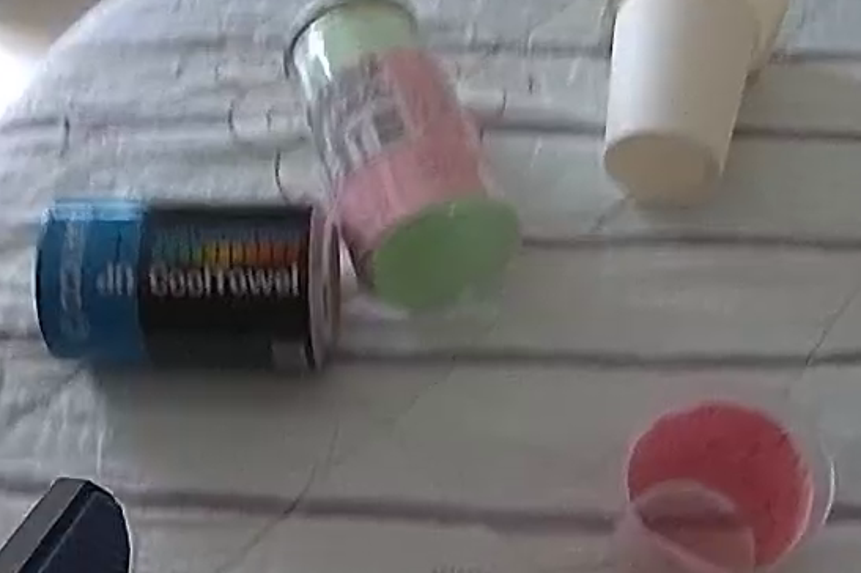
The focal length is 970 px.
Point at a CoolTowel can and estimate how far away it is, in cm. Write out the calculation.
Location: (139, 287)
Endpoints: (186, 367), (191, 203)
Size in pixels = √((191 − 186)² + (367 − 203)²) = 164 px
Actual size ≈ 6.1 cm
Distance = focal length × actual size / size in pixels = 970 × 6.1 / 164 = 36.1 cm
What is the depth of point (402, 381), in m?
0.375
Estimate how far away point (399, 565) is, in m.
0.324
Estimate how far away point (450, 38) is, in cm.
50.5
